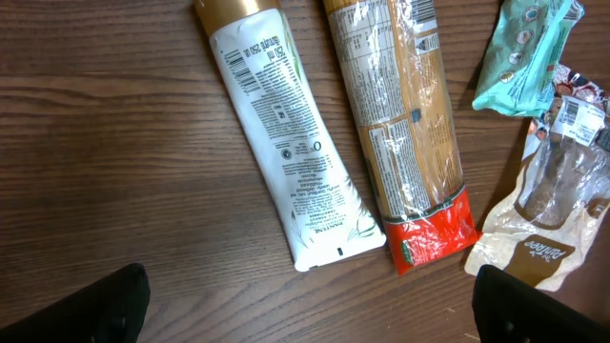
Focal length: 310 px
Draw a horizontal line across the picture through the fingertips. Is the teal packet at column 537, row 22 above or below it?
above
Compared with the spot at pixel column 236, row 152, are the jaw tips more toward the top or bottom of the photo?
bottom
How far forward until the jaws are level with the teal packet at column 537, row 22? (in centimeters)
21.9 cm
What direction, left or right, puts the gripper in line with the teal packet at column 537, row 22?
right
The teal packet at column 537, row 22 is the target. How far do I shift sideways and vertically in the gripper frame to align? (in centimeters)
right: 19.6 cm, up: 7.2 cm
